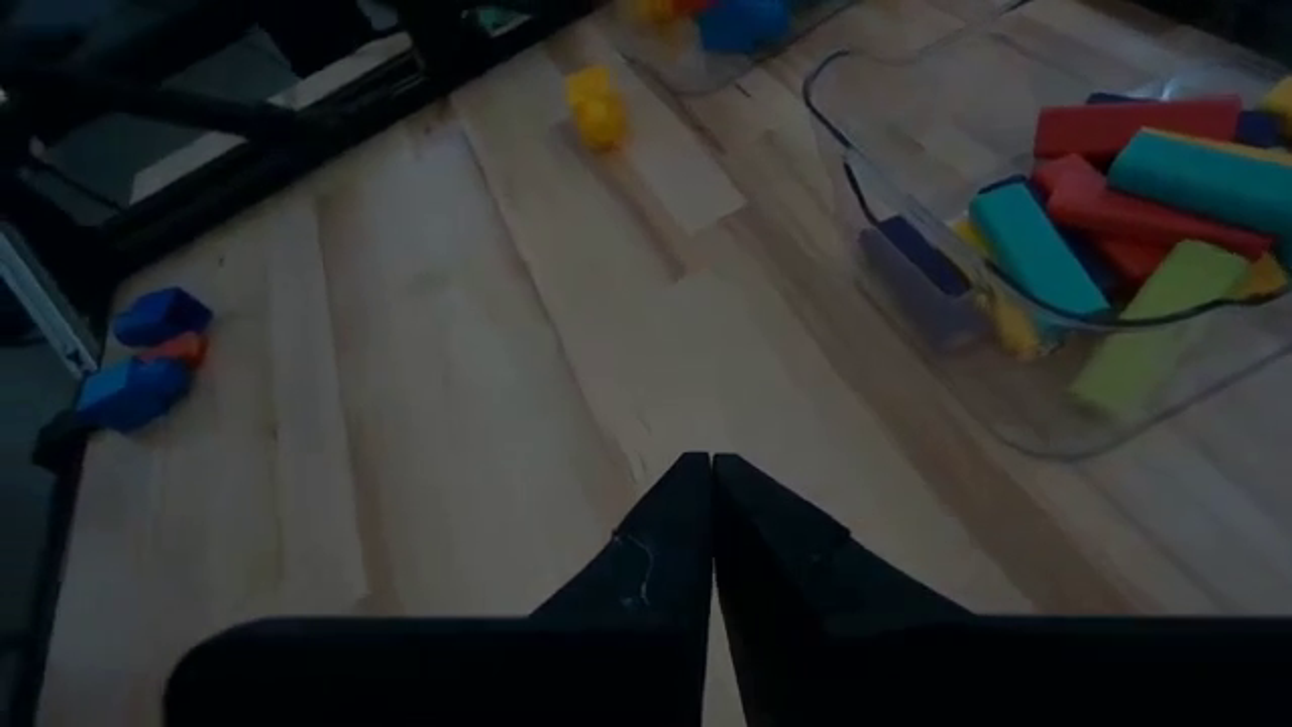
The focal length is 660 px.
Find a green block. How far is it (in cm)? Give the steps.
Location: (1232, 188)
Opposite edges: (1198, 212), (1214, 147)
Apparent span = √((1214 - 1198)² + (212 - 147)²) = 67 px
Real span ≈ 2.7 cm
Depth = focal length · real span / apparent span = 660 · 2.7 / 67 = 26.6 cm
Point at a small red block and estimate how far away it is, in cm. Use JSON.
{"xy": [186, 346], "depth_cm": 46.3}
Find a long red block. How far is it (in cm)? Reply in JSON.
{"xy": [1105, 213], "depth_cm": 27.2}
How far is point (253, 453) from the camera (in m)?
0.399
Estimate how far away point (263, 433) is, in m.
0.406
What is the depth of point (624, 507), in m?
0.302
